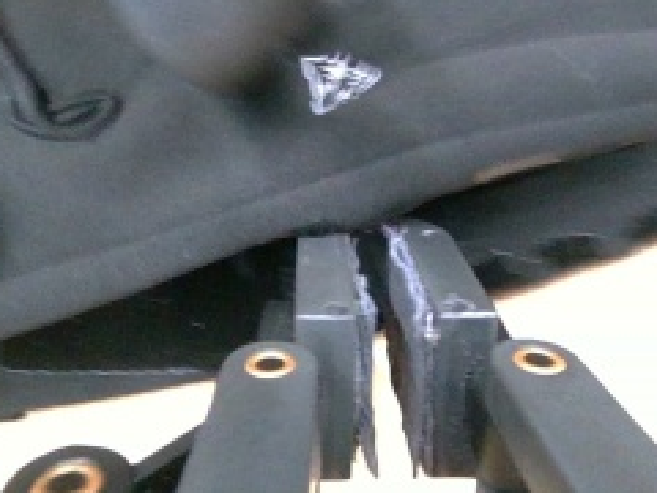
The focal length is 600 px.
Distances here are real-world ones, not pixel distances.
[request] What's the as-the-crow-flies distance from point (157, 480) to point (228, 330)?
[reply] 55 millimeters
[request] Is point (47, 299) more in the foreground than point (157, 480)? Return a boolean.
[reply] false
[request] What's the distance to point (447, 335) from the camera position?
[reply] 72 millimeters
[request] Depth check: which is nearer the camera, point (609, 480) or point (228, 330)?
[reply] point (609, 480)
[request] please estimate depth for point (195, 340)
[reply] 111 millimeters
[request] Camera distance of point (275, 152)?
[reply] 97 millimeters
